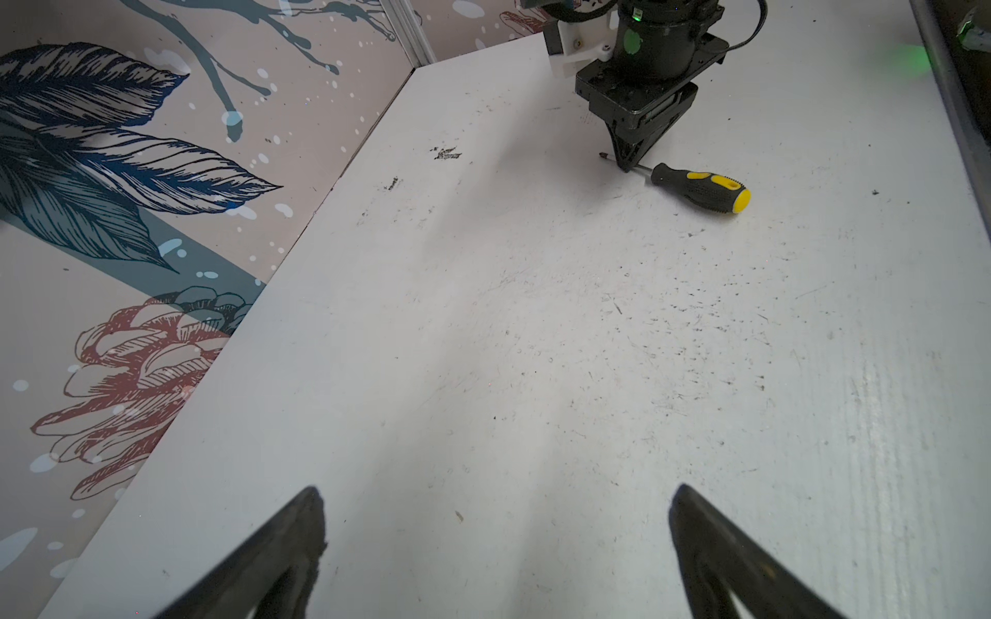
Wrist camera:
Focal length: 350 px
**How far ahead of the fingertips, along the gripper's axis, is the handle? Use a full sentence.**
Measured along the approach axis, the fingertips are short of the handle by 0.236 m.

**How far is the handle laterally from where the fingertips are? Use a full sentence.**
The lateral offset of the handle from the gripper fingertips is 0.179 m right.

